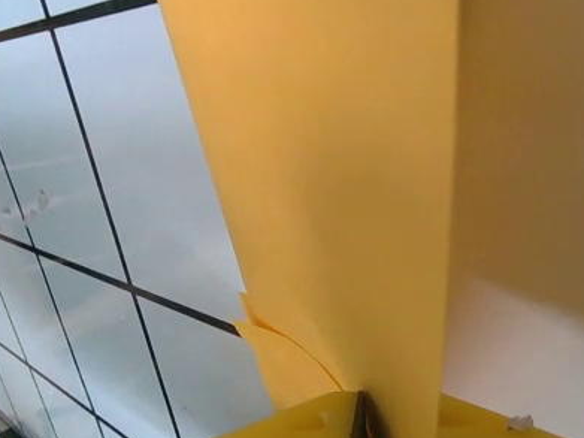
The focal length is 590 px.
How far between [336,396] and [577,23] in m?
0.06

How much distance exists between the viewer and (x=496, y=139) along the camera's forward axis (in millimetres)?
97

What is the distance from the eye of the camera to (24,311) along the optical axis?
375 mm

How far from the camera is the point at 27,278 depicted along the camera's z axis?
343 mm

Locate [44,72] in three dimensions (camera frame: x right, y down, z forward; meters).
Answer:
(-0.090, -0.054, 0.225)

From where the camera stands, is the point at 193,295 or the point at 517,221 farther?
the point at 193,295

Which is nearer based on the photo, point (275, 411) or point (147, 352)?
point (275, 411)

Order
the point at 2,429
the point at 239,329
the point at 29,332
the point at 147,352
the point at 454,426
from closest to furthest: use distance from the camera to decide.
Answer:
the point at 454,426 → the point at 239,329 → the point at 147,352 → the point at 29,332 → the point at 2,429

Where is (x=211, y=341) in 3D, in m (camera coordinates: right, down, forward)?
(-0.027, 0.041, 0.206)

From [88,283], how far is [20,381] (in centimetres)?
23.5

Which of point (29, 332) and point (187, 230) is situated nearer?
point (187, 230)

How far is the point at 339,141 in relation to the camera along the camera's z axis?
0.10m

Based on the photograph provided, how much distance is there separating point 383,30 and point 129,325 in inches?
7.83

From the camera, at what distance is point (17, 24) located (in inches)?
8.94

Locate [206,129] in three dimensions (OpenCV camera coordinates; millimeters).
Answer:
(-22, -23, 157)

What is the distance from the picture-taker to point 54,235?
284mm

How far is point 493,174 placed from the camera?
100 millimetres

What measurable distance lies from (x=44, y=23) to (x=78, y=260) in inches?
4.19

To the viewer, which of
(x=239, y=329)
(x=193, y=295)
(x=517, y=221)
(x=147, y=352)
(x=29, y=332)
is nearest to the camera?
(x=517, y=221)

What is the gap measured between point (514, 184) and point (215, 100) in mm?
78

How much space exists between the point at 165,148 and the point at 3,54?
0.11 m

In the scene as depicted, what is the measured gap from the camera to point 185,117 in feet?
0.55

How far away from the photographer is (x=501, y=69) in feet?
0.30
